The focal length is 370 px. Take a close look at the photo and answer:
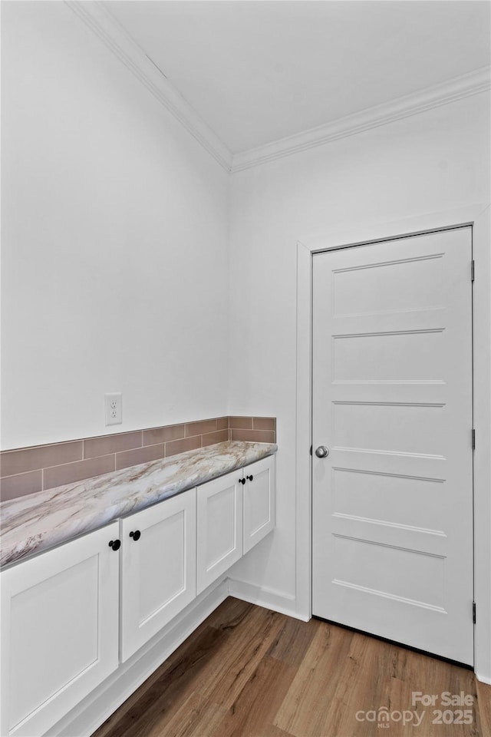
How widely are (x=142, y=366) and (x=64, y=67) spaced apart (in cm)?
115

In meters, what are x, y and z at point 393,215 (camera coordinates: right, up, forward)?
(0.75, 0.78, 1.87)

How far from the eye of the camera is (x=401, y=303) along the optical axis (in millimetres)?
1844

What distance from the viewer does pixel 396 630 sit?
5.92ft

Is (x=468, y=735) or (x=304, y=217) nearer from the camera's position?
(x=468, y=735)

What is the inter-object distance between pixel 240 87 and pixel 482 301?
1.54 meters

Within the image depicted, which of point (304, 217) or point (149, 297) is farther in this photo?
point (304, 217)

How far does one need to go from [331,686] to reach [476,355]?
1.56m

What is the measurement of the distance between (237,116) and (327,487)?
2087 millimetres

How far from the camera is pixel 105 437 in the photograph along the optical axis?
57.6 inches

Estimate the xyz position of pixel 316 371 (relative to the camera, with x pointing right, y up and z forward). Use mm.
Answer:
(396, -15, 2053)

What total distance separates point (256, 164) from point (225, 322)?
99cm

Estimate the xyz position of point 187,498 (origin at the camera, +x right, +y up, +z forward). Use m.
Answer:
(-0.22, -0.50, 1.41)

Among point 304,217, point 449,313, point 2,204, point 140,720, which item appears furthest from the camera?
point 304,217

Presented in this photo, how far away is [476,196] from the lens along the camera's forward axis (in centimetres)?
169

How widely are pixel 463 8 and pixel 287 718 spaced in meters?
2.81

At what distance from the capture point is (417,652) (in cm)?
175

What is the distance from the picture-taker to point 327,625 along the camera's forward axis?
1.96 metres

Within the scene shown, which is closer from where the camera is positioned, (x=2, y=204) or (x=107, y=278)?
(x=2, y=204)

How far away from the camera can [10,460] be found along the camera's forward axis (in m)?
1.14

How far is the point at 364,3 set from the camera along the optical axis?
1406mm

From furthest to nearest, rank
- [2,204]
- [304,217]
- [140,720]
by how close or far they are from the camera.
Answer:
[304,217], [140,720], [2,204]

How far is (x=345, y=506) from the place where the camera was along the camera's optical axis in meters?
1.96
